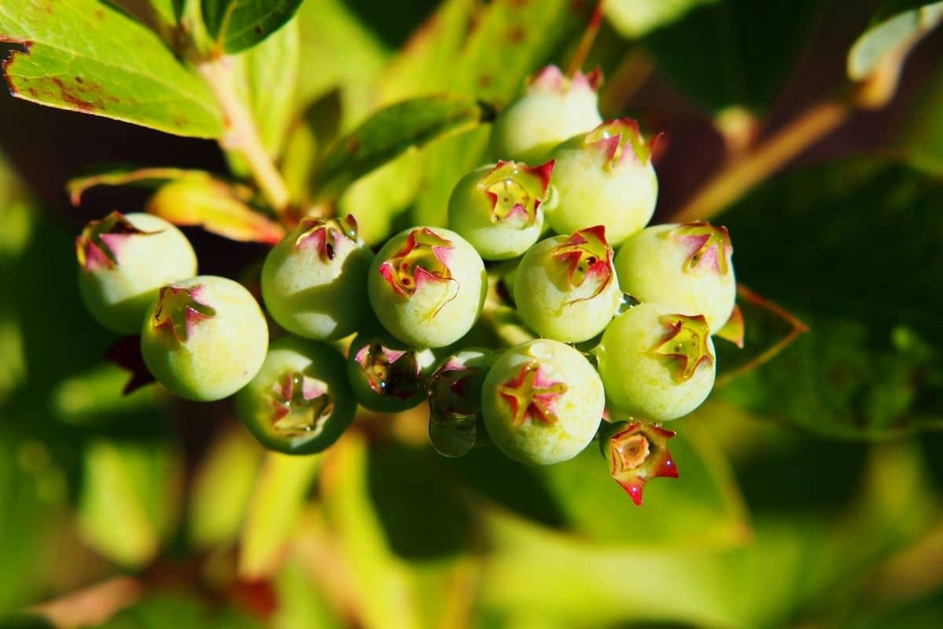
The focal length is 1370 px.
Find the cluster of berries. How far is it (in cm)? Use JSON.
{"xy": [440, 302], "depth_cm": 10.2}
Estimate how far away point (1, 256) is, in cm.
16.5
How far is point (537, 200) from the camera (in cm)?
10.7
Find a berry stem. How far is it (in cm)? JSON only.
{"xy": [245, 134], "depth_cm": 12.6}
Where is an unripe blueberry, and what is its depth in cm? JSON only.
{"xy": [542, 402], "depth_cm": 9.9}
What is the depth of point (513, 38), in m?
0.136
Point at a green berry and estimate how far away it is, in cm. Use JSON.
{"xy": [204, 337], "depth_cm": 10.4}
